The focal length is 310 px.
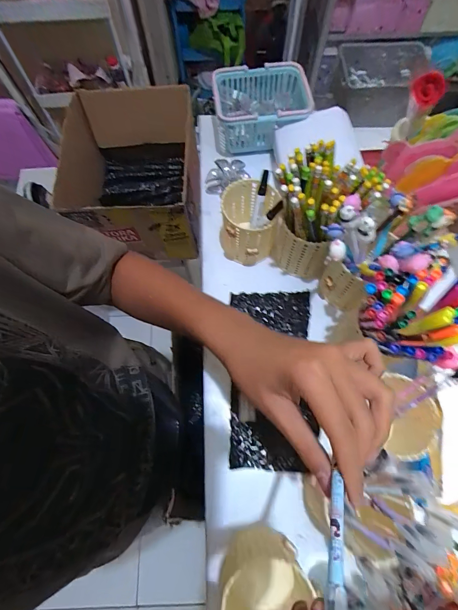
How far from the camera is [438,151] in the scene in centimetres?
36.2

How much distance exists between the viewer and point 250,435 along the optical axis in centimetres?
41.3

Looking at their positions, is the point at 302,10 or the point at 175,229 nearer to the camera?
the point at 175,229

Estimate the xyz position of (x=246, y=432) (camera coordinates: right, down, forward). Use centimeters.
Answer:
(2.3, 16.9, 41.3)

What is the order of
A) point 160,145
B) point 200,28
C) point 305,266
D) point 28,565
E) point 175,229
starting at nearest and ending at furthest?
1. point 28,565
2. point 305,266
3. point 175,229
4. point 160,145
5. point 200,28

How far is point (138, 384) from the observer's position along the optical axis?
505mm

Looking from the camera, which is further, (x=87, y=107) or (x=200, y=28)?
(x=200, y=28)

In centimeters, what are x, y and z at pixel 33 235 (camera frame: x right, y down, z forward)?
(-19.8, -7.0, 31.7)

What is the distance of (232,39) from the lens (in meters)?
1.551

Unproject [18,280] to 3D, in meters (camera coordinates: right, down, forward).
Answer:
(-0.204, -0.024, 0.303)

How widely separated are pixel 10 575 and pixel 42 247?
0.310 metres

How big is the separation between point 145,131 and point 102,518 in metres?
0.915

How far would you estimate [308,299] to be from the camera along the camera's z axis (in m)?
0.480

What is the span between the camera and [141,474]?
0.437m

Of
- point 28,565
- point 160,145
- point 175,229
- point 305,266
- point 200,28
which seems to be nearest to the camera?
point 28,565

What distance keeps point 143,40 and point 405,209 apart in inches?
77.90

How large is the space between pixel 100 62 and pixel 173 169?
40.8cm

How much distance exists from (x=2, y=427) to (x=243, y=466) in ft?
0.876

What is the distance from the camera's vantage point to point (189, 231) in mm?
801

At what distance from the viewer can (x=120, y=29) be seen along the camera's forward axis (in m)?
1.014

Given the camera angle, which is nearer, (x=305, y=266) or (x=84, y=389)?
(x=84, y=389)

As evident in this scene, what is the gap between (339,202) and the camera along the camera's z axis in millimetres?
336

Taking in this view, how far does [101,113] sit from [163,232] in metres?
0.368
